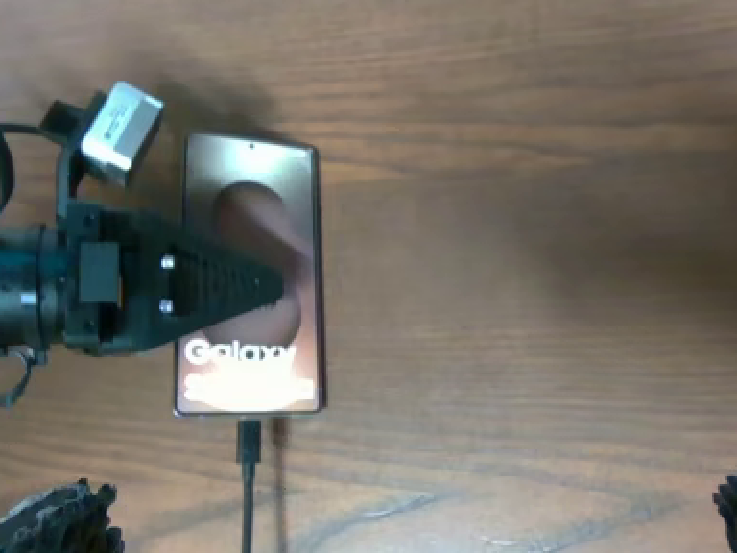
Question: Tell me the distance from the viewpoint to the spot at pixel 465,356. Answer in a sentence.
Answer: The distance from the camera to the spot at pixel 465,356 is 33.2 cm.

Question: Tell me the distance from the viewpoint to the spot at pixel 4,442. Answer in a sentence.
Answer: The distance from the camera to the spot at pixel 4,442 is 39.4 cm.

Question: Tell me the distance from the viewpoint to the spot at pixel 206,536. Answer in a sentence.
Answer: The distance from the camera to the spot at pixel 206,536 is 34.0 cm.

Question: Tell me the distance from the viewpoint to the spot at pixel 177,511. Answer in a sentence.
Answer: The distance from the camera to the spot at pixel 177,511 is 34.9 cm.

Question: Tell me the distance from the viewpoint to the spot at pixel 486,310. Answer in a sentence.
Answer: The distance from the camera to the spot at pixel 486,310 is 33.7 cm.

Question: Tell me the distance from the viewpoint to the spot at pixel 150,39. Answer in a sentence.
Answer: The distance from the camera to the spot at pixel 150,39 is 47.1 cm.

